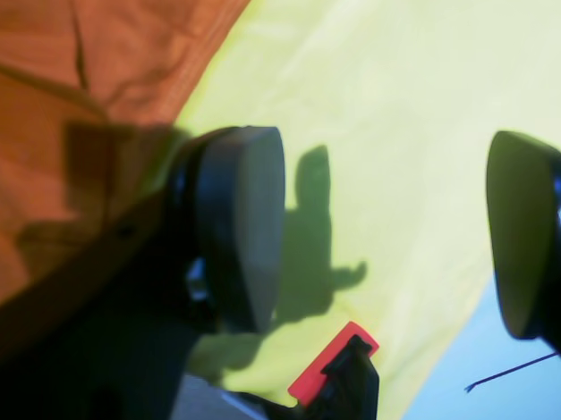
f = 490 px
depth at the point at column 98, row 63: 7.8 inches
distance from camera to the point at column 157, row 101: 8.1 inches
nearer of the point at column 147, row 130 and the point at column 269, row 401: The point at column 147, row 130
the point at column 93, row 374 depth estimate: 2.8 inches
the point at column 356, row 308 ↔ the point at column 147, row 130 distance: 6.2 inches
depth reading for the point at column 207, row 71: 8.4 inches
